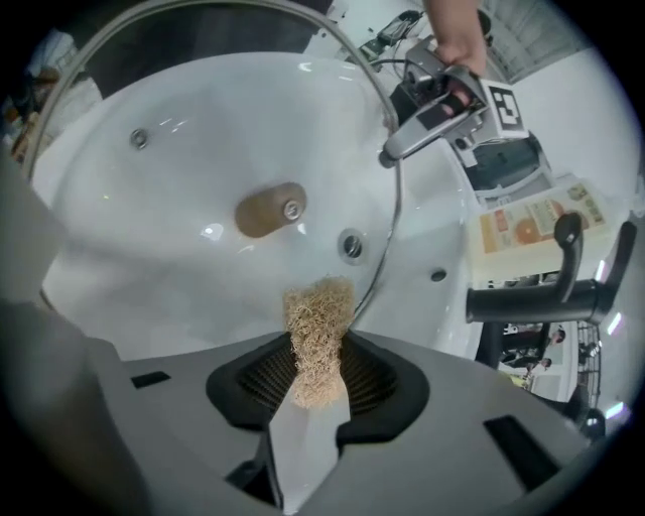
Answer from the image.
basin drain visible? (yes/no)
yes
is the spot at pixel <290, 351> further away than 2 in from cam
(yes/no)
yes
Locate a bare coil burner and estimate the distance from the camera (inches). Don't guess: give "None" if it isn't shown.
None
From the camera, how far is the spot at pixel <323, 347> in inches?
around 4 in
